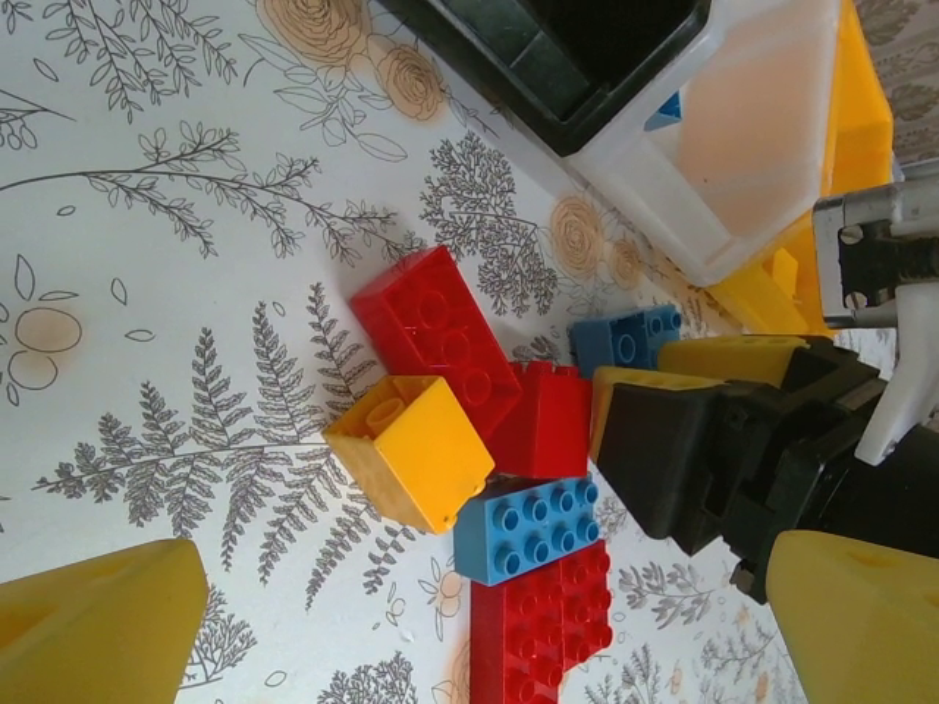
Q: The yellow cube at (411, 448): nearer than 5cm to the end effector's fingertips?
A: Nope
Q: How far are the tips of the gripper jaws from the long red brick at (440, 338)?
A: Roughly 10.2cm.
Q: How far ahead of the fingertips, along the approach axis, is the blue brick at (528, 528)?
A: 9.8cm more.
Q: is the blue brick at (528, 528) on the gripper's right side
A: Yep
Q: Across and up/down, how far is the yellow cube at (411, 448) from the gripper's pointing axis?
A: Move 2.0cm to the left and 2.5cm down.
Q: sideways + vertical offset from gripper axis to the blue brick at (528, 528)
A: The gripper should go 1.9cm to the right and 8.4cm down.
